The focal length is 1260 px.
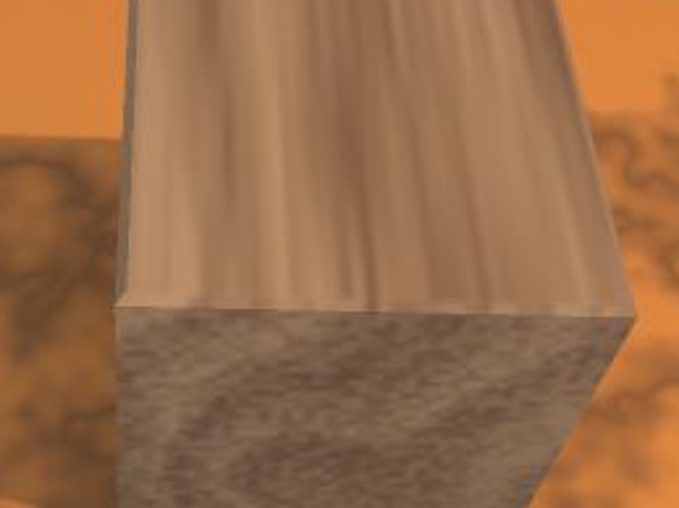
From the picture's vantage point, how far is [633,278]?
0.234 metres

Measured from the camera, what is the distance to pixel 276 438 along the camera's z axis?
0.170m

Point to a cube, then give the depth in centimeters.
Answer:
[352, 244], 15.1 centimeters

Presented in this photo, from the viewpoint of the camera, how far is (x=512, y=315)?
0.491 ft

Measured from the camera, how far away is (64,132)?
0.237 metres

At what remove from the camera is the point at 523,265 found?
0.500 ft
